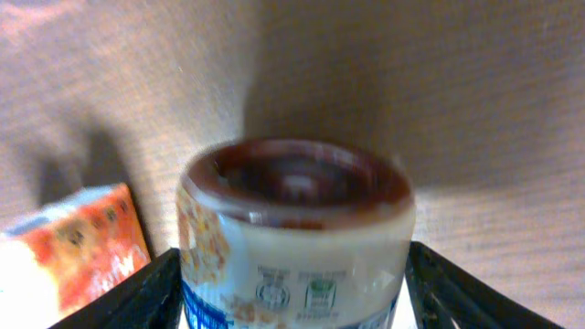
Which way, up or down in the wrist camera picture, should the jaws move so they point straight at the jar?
Up.
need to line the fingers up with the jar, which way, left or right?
Right.
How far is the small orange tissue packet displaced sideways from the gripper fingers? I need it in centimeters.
7.9 centimeters left.
